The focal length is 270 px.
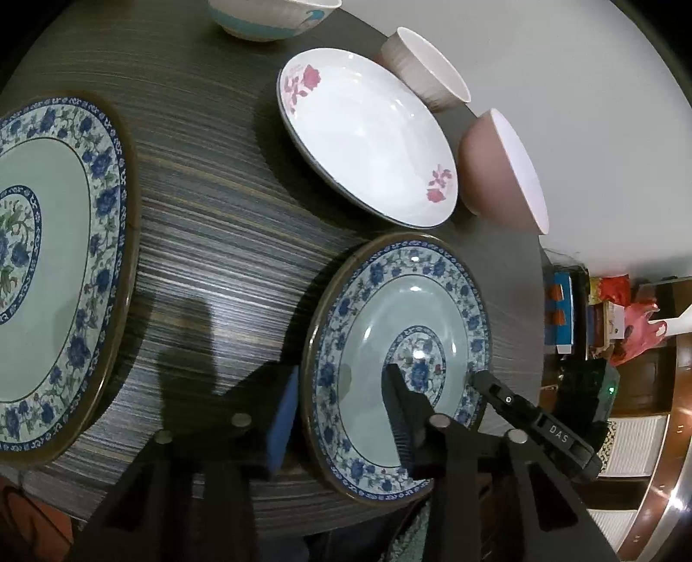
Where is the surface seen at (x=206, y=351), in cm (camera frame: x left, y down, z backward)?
(6.0, 2.3, -10.7)

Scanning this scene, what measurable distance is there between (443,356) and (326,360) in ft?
0.362

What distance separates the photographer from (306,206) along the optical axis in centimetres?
14.3

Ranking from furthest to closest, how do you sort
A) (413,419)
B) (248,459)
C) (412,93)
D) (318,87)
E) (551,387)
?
(551,387)
(412,93)
(318,87)
(413,419)
(248,459)

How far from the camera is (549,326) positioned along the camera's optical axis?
76.9 cm

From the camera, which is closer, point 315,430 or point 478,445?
point 478,445

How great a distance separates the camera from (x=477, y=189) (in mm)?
217

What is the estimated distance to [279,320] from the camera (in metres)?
0.128

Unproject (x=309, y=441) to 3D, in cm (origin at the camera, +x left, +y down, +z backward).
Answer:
(1.5, 6.5, -10.9)

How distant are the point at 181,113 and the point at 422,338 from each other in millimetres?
214

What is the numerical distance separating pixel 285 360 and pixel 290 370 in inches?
0.89

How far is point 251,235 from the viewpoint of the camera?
0.124 metres

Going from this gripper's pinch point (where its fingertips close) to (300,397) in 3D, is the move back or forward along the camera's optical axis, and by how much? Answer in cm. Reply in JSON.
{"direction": "back", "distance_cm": 2.0}

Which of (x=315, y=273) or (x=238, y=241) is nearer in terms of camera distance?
(x=238, y=241)

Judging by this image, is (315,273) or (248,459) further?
(315,273)

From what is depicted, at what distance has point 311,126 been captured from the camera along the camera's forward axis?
0.147 m

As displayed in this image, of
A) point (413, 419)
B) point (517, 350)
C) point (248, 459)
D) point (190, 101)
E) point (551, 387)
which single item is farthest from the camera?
point (551, 387)

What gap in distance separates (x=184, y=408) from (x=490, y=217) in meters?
0.288

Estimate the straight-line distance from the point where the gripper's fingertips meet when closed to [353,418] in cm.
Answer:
3.3

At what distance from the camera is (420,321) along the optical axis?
0.180 metres

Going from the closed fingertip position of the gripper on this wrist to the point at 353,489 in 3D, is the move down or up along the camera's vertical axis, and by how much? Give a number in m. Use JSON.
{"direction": "down", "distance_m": 0.072}

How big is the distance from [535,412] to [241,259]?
8.99 inches

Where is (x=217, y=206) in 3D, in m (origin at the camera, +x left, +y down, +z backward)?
(0.061, -0.046, -0.115)

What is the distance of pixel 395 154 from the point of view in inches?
7.53

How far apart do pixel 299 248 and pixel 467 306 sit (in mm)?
147

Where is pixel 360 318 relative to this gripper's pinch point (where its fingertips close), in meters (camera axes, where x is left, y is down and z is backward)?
(-0.010, -0.024, -0.017)

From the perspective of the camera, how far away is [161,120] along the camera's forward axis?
9.5 centimetres
